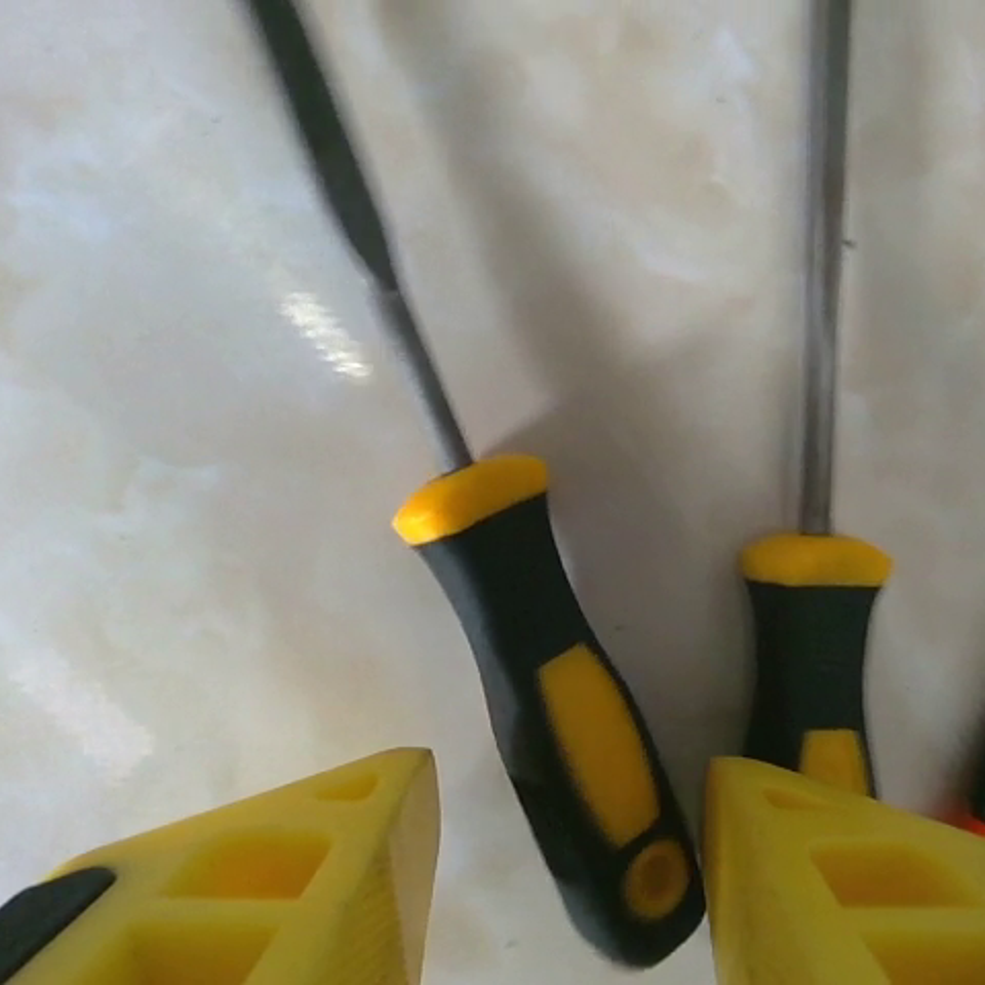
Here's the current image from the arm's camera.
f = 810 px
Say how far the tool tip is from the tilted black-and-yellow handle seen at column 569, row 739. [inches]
Around 0.4 inches, I'd say.

